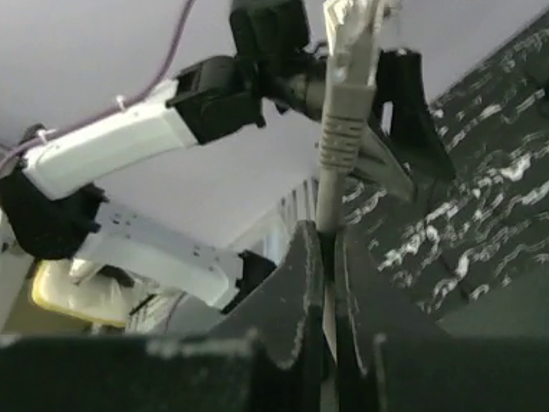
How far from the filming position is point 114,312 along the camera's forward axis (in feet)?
2.972

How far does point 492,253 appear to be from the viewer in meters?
0.636

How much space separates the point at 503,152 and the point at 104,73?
0.616m

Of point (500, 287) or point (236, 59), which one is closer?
point (236, 59)

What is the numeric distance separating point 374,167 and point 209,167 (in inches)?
24.13

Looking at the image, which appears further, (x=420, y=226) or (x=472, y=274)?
(x=420, y=226)

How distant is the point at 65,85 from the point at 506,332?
2.440 feet

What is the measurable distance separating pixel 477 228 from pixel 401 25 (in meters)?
0.356

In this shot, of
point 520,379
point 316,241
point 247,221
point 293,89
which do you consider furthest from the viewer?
point 247,221

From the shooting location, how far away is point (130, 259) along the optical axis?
68.1cm

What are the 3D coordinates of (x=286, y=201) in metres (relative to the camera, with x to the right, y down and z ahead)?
(0.025, -0.009, 1.070)

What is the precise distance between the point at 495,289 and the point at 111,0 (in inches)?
25.80

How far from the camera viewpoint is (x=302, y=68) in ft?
1.676

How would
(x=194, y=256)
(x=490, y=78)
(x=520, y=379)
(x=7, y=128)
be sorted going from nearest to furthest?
(x=520, y=379) → (x=194, y=256) → (x=490, y=78) → (x=7, y=128)

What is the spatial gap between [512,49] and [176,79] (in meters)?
0.511

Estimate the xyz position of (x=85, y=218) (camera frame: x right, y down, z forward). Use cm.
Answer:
(-20.2, 1.2, 63.7)

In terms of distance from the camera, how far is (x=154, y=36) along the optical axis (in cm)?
85.9

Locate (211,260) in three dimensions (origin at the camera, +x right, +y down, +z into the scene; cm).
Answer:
(-7.6, 6.7, 72.4)

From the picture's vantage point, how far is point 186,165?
103.7cm

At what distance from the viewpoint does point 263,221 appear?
3.596ft

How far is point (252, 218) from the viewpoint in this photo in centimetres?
112.2

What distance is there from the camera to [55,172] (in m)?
0.590

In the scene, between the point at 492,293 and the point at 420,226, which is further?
the point at 420,226
